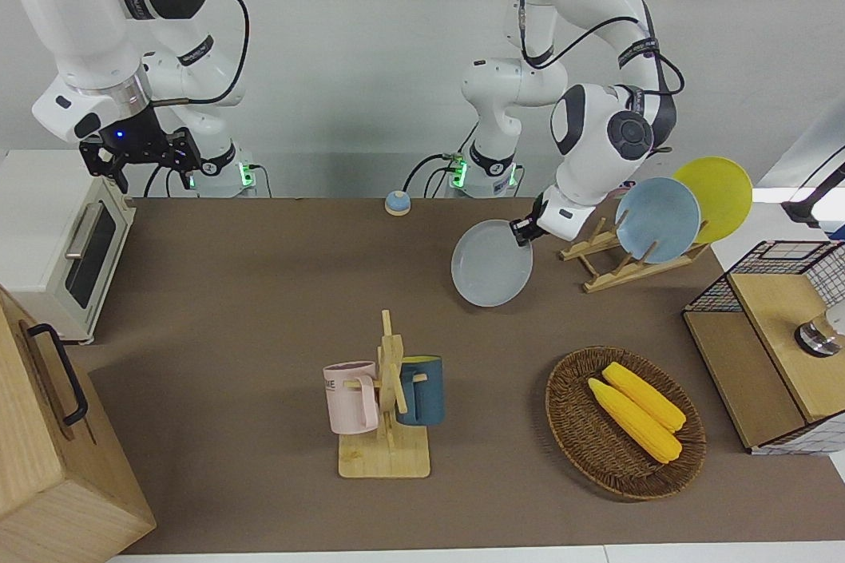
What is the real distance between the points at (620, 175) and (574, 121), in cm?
10.7
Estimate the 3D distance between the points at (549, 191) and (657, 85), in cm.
22.2
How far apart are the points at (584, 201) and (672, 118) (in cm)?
17.3
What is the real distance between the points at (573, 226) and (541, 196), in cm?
9.3
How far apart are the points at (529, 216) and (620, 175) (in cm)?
20.9
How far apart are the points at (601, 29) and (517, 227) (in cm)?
35.0
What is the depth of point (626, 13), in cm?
77.1
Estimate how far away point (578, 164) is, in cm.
73.3
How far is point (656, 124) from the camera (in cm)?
74.6
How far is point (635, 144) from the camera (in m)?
0.68
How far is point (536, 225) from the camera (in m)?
0.91
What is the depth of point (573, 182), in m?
0.76
